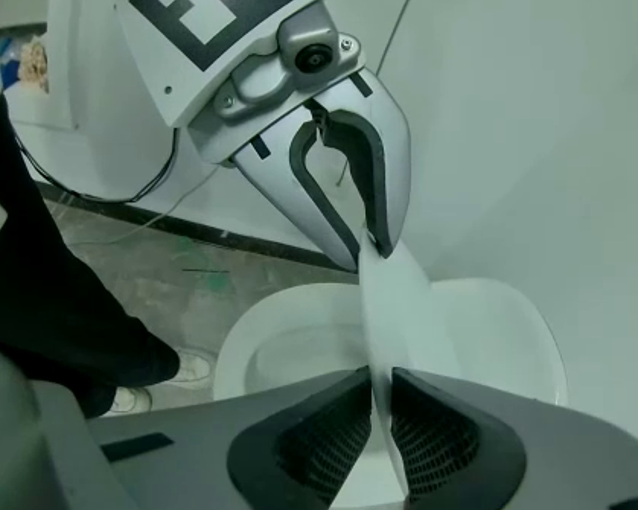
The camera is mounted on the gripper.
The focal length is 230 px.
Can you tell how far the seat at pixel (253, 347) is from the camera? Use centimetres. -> 33 cm
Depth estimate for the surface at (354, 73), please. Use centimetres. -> 11 cm
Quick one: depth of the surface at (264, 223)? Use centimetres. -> 81 cm
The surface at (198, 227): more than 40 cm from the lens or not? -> yes
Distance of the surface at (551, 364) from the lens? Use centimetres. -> 25 cm
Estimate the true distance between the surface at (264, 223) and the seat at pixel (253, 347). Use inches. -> 21 in
